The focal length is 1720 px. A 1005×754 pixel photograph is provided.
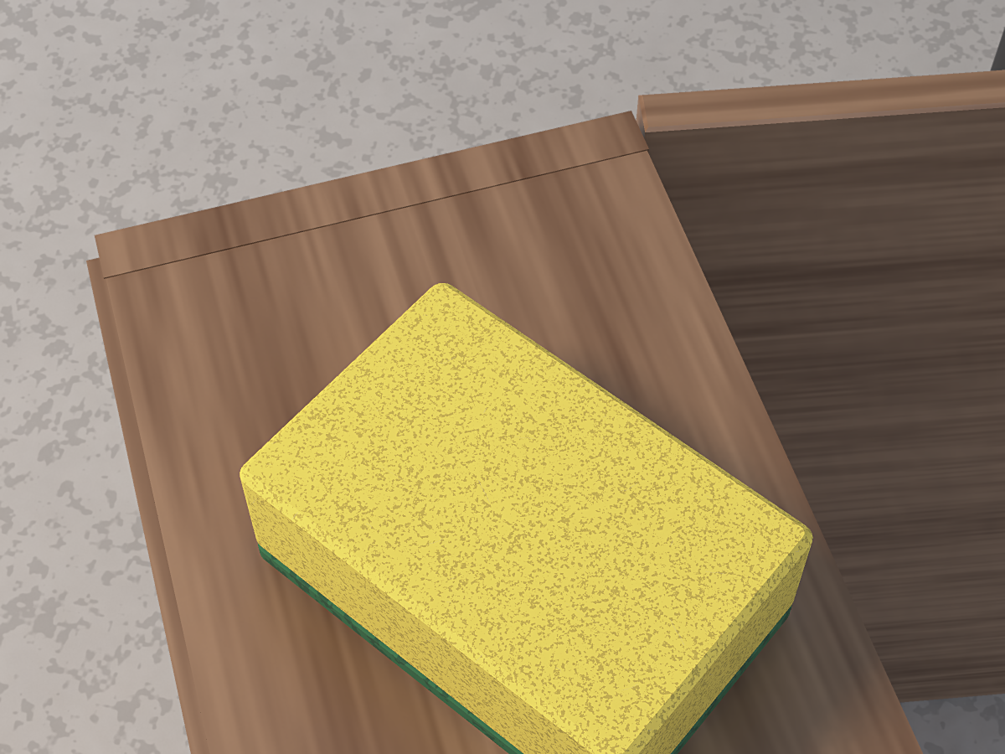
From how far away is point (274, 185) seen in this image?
1.040m

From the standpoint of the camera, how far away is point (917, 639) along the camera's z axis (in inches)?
31.08

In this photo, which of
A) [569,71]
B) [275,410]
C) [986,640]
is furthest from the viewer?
[569,71]

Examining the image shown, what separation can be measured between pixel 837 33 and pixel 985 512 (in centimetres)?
50.2

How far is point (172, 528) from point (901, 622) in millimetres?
450

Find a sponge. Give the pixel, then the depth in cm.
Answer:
(523, 538), 36.4 cm

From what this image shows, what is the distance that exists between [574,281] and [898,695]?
46.9cm

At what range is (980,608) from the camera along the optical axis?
0.767 meters

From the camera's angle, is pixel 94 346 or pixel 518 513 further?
pixel 94 346

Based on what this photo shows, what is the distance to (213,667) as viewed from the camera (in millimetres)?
390

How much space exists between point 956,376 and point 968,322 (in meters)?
0.033

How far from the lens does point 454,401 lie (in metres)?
0.383

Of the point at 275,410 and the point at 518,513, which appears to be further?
the point at 275,410

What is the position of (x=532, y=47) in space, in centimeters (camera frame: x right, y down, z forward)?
(1.9, -21.1, 110.2)

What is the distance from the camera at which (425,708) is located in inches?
15.13

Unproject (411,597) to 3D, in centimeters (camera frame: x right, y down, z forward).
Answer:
(-1.9, 4.6, 35.6)

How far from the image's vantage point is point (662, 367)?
0.434m

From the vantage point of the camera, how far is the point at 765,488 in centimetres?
41.5
